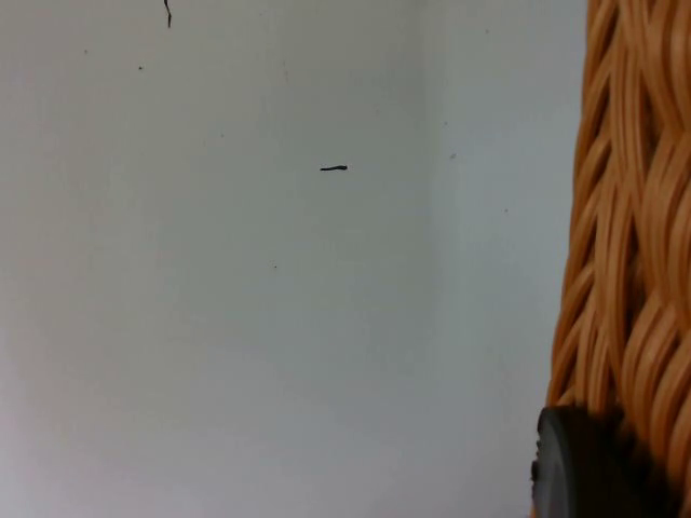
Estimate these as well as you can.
(1) I'm checking: the surface at (397, 191) further than 80cm from the camera?
A: No B: Yes
Solution: A
(2) please estimate depth for the surface at (505, 93)
A: 35.2cm B: 16.6cm C: 7.8cm D: 74.7cm
Solution: A
(3) What's the distance from my viewpoint to the surface at (260, 368)?
A: 33.3cm B: 64.9cm
Solution: A
(4) Distance between the surface at (522, 342) and the surface at (260, 368) please
A: 58.1cm B: 111.7cm C: 30.2cm D: 15.7cm
Solution: D
(5) How far is the surface at (285, 59) from me, looking through this camera?
A: 143.7cm B: 51.2cm C: 30.6cm D: 85.8cm
Solution: C
(6) From where this photo was taken, how far away is the surface at (53, 44)?
A: 44.9cm B: 74.5cm C: 27.1cm
Solution: C
